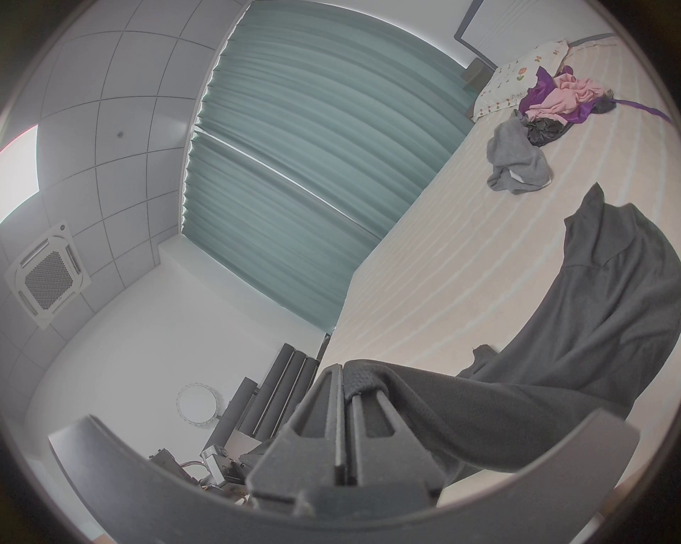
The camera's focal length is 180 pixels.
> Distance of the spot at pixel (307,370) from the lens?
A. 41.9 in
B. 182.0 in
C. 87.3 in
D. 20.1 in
C
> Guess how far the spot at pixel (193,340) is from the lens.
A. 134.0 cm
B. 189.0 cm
B
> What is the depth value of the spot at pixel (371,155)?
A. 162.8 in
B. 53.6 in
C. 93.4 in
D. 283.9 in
B
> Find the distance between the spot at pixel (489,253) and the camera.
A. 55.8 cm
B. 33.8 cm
B
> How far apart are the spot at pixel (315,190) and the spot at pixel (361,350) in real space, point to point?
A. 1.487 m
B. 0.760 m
A
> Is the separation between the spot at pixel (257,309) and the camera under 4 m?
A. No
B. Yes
B
